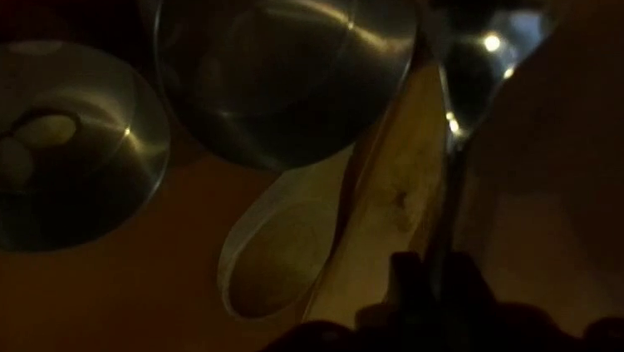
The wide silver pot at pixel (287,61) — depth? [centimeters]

22.3 centimeters.

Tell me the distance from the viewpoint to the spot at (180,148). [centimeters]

24.3 centimeters.

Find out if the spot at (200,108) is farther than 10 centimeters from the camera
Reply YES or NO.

YES.

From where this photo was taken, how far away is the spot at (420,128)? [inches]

10.7 inches.

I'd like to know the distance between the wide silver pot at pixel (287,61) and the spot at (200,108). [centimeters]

3.6 centimeters.

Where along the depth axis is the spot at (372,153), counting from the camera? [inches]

11.2 inches.

